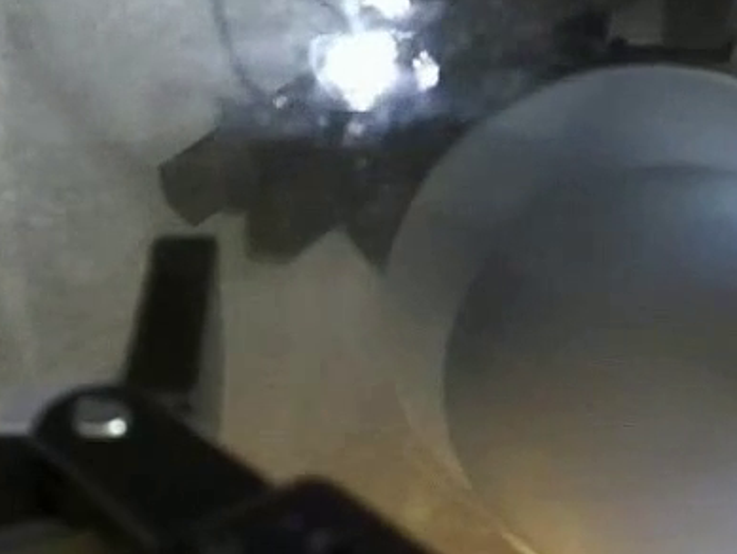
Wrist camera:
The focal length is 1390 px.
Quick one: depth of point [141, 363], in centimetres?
It's about 12.8 centimetres away.
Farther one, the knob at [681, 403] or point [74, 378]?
The farther one is point [74, 378].
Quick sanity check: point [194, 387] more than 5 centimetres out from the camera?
yep
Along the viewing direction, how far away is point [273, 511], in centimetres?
9.8 centimetres from the camera.
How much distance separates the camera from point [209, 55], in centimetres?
It's 20.0 centimetres away.
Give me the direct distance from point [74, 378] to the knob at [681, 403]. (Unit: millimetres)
It comes to 101 millimetres.
